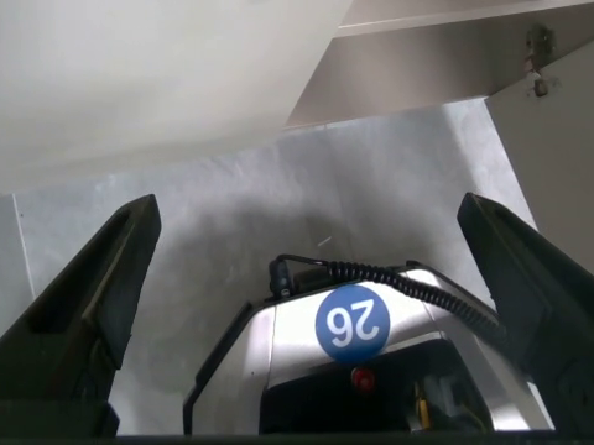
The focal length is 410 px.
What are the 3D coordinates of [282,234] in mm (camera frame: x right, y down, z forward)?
(-27, 21, 722)

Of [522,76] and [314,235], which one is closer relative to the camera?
[522,76]

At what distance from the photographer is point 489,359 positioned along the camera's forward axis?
53.0cm

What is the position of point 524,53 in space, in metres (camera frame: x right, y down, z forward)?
(0.323, -0.241, 0.590)

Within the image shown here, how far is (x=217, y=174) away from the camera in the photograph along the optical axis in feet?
2.284

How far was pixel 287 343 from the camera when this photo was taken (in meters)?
0.489

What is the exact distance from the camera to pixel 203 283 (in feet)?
2.272

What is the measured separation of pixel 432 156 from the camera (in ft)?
2.600

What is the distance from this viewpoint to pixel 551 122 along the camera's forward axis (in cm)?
57.9

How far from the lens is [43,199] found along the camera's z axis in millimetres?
634

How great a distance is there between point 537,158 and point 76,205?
2.382 ft

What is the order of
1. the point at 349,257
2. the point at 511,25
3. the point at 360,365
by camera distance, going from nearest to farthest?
1. the point at 360,365
2. the point at 511,25
3. the point at 349,257

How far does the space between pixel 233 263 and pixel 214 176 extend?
0.510 feet

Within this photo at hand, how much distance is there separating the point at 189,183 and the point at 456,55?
48.1cm

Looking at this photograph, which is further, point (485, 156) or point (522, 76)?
point (485, 156)

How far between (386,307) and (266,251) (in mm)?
267

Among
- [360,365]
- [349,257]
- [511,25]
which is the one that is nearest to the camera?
[360,365]

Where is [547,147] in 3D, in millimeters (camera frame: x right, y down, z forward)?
(363, -109, 601)

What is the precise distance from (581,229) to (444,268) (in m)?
0.245

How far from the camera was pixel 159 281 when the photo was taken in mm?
674

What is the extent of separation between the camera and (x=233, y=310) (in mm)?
704

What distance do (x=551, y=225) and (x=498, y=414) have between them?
0.307 m

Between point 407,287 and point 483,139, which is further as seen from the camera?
point 483,139
